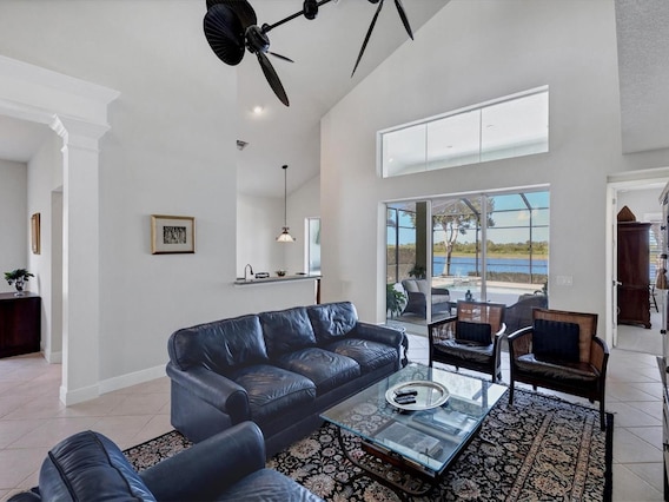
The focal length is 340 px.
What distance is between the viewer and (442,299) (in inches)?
229

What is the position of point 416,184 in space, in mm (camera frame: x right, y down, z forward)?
(1403, -1142, 5841)

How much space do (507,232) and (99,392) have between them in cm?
546

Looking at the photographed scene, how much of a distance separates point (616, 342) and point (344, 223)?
4.74m

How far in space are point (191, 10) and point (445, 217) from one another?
4.51m

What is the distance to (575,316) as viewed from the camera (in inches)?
129

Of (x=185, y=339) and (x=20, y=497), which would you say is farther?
(x=185, y=339)

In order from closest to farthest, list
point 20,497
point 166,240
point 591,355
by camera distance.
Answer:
point 20,497, point 591,355, point 166,240

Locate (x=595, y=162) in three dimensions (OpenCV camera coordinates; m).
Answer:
(3.22, -1.10, 4.24)

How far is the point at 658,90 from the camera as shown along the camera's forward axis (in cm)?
243

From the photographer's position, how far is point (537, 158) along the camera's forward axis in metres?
4.65

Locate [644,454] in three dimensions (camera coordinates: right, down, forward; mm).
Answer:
(2203, 1443, 2438)

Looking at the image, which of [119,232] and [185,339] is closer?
[185,339]

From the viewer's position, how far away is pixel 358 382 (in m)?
3.09

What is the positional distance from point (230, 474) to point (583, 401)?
336 centimetres

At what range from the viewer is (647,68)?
2.22 meters

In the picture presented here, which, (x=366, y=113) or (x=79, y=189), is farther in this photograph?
(x=366, y=113)

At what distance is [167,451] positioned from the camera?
8.02ft

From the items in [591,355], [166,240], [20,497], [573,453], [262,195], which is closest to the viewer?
[20,497]

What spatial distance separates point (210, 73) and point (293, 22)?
1.35m

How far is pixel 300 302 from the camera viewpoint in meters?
5.59

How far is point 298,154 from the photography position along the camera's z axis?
7806mm

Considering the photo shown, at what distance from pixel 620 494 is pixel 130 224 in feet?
15.1
